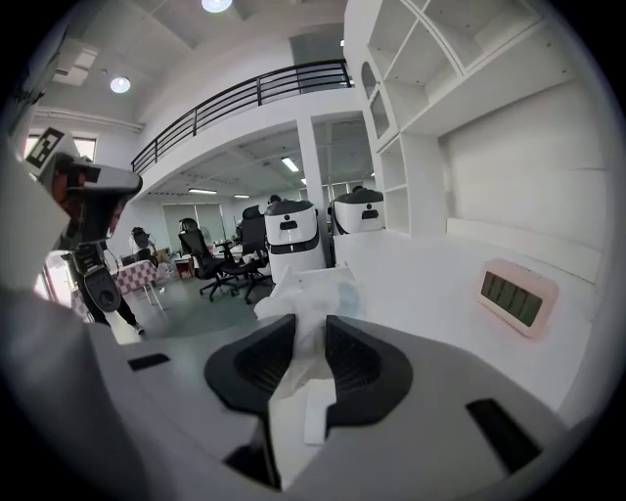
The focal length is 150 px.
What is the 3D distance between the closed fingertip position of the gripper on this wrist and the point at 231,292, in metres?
2.15

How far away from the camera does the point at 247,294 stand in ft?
5.53

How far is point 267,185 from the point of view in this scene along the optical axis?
4848 mm

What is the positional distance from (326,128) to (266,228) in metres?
2.16

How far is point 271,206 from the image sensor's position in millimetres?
1406

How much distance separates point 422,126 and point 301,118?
6.367 feet

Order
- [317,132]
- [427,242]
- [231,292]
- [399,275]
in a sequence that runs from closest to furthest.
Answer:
[399,275] < [427,242] < [231,292] < [317,132]

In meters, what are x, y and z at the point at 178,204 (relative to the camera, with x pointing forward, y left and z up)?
(4.322, 5.074, 1.607)

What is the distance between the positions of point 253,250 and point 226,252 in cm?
42.6

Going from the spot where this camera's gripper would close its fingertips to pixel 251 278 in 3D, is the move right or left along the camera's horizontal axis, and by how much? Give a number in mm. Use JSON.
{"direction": "left", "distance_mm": 818}

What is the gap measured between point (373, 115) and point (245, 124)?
7.024 feet

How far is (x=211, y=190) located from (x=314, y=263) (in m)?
5.12

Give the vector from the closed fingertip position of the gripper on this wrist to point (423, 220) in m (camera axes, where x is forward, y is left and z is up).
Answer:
(0.498, -0.534, 0.177)

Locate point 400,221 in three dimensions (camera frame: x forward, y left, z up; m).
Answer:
(0.853, -0.559, 0.159)

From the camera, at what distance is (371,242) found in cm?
69.7

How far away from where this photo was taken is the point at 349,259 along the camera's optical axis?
1.694 ft

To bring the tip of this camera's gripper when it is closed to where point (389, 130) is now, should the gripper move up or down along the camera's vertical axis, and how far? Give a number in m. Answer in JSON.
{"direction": "up", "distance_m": 0.634}

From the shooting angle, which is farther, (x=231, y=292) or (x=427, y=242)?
(x=231, y=292)

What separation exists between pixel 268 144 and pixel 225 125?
3.351 feet

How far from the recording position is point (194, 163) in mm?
2283

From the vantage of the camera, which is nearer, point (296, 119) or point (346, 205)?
point (346, 205)

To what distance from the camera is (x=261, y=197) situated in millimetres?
4927

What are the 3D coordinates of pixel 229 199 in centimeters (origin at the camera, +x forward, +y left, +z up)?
(497.5, 313.0, 178.0)

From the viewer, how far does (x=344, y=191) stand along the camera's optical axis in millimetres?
4867

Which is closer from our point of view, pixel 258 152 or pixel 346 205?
pixel 346 205

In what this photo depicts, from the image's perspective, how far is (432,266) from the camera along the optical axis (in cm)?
34.5

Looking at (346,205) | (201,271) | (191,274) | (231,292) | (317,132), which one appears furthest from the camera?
(191,274)
